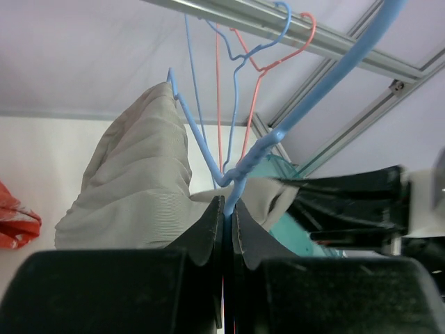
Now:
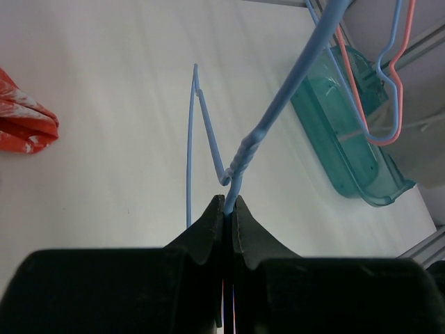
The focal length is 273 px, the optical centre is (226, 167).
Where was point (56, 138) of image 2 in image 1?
[38, 235]
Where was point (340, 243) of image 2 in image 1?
hidden
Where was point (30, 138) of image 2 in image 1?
[16, 236]
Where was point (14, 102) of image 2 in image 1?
[16, 210]
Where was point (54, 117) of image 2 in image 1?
[39, 219]
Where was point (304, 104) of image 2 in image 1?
hidden
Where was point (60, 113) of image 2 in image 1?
[43, 216]
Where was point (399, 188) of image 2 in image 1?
hidden
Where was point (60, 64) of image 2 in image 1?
[48, 178]
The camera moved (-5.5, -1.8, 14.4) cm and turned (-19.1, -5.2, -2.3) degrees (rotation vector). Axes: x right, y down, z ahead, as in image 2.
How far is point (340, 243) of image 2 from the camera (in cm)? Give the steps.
In image 1: hidden, so can't triangulate
Estimated depth ≈ 57.1 cm
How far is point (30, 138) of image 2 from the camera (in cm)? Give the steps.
In image 1: (16, 236)
Lens distortion: small
With the camera's turn undone = (16, 236) rotated by (19.1, 5.2, 2.3) degrees = (56, 135)
Shift in x = 56 − 30 = 26 px
Pixels from centre = 56 − 226 = -170 px
Depth = (focal length × move right − pixels from centre × move ahead) / shift = (273 × (-5.5) − (-170) × 14.4) / 26 = (-1501.5 − (-2448)) / 26 = 946.5 / 26 = 36.4 cm
